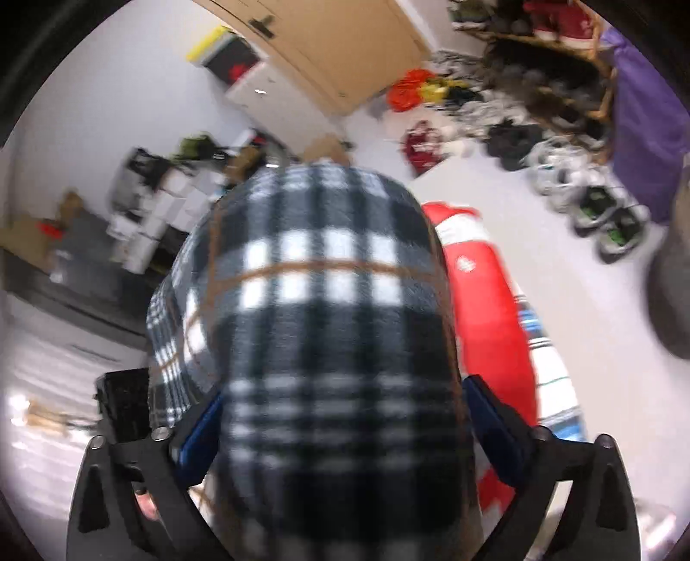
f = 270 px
**Tell me whether the point at <494, 143> is closer to the camera than the point at <151, 271>. Return a boolean.**
True

**Need depth of the point at <207, 121> from the camera. Answer in feet. No need to be exact.**
5

**What's the distance from my viewpoint to the point at <222, 122>? Answer in feet. No need to be exact.**
5

**Depth to the point at <250, 168>, please. Answer in feet. No need to be exact.**
4

**Distance from the point at <151, 271> to the point at <250, 168>? Answer in feet. No need to be exact.**
5

**I'm wondering how far the point at <555, 444> is from the point at <220, 140>. Answer in feet. No need to be exact.**
7

**What's the z-distance of the point at <220, 140> from the camera? Answer in feet. No need to be exact.**
5

